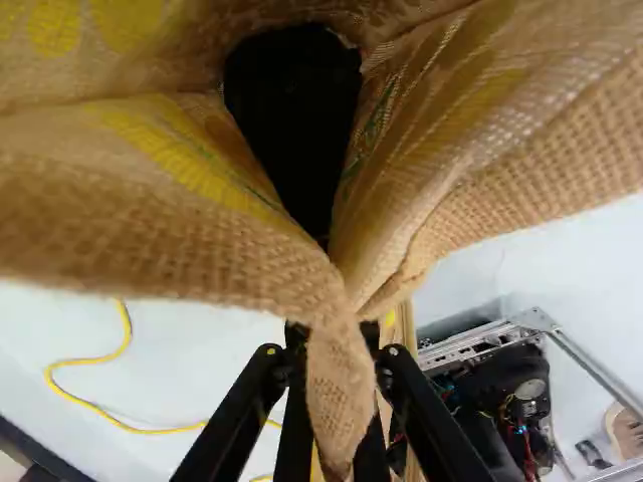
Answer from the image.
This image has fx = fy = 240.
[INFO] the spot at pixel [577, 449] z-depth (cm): 80.5
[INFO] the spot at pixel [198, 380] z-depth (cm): 60.3
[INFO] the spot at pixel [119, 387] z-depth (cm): 61.2
